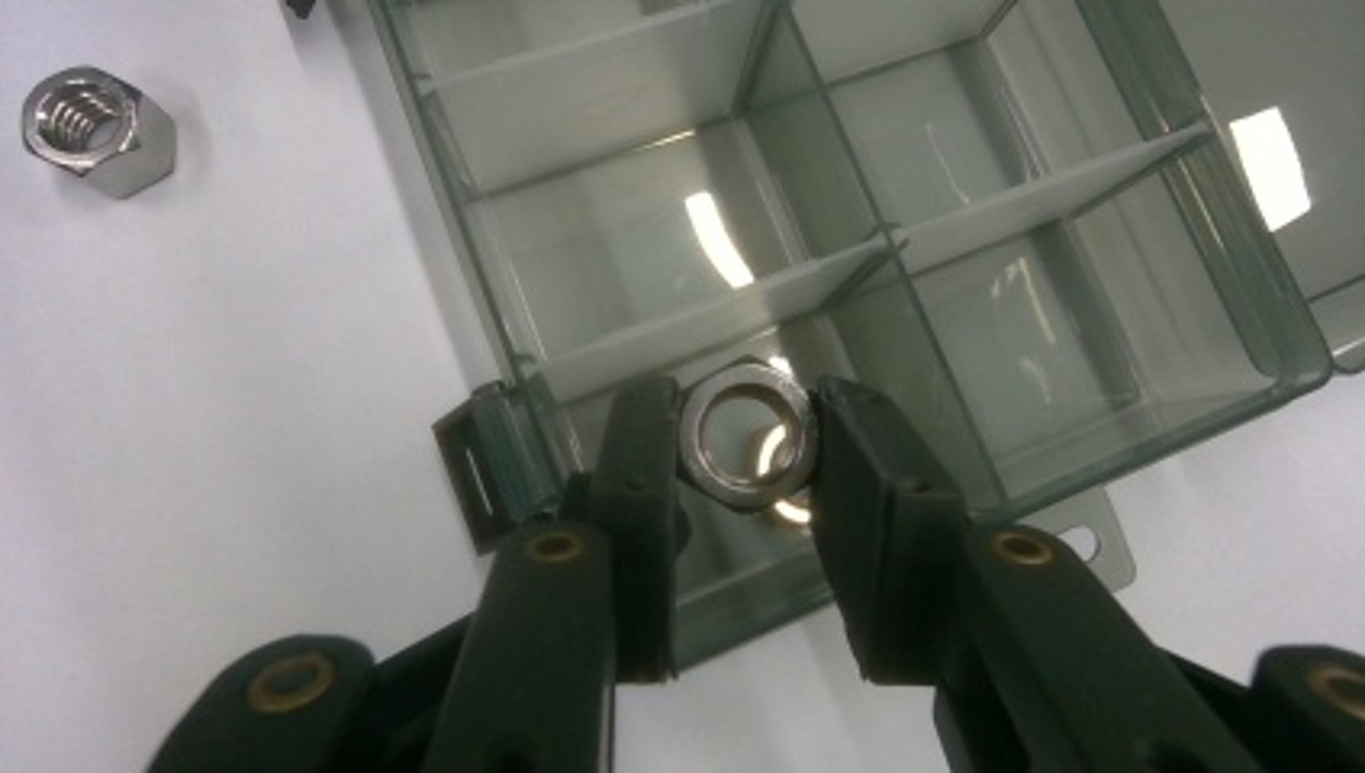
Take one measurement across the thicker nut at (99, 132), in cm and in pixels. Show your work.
Real span ≈ 2.0 cm
Edge pixels: (77, 175), (125, 84)
Apparent span = sqrt((125 - 77)^2 + (175 - 84)^2) = 103 px
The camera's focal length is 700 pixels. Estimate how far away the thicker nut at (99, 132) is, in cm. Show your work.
Distance = focal length * real span / apparent span = 700 * 2.0 / 103 = 13.6 cm
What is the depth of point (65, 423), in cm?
13.7
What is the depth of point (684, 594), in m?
0.142
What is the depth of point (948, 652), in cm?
7.1
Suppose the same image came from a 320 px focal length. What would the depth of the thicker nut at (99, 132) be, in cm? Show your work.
Distance = focal length * real span / apparent span = 320 * 2.0 / 103 = 6.2 cm
